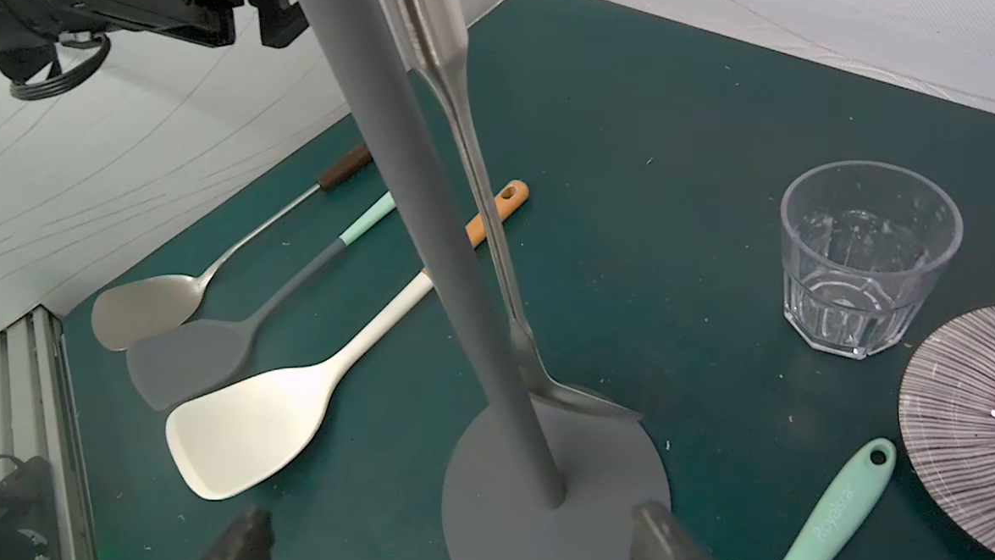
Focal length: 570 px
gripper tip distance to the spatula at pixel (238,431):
15in
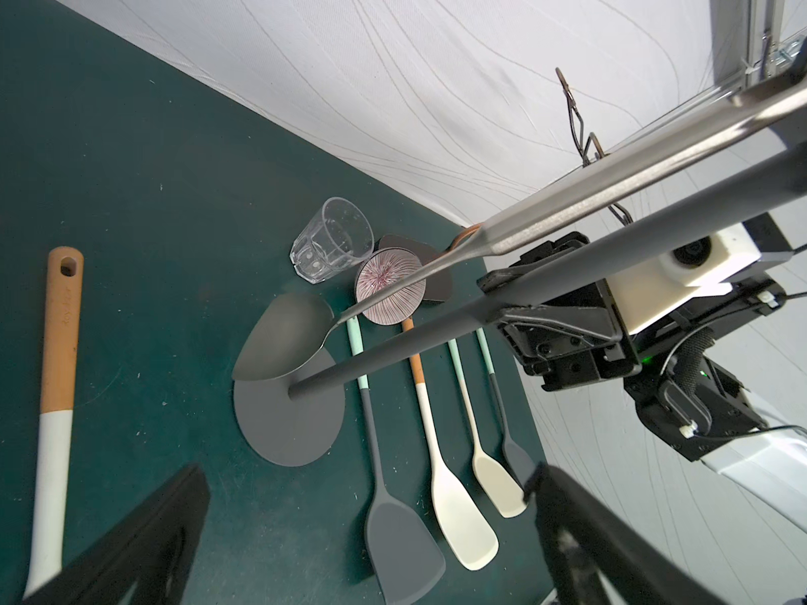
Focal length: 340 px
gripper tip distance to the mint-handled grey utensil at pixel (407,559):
14in
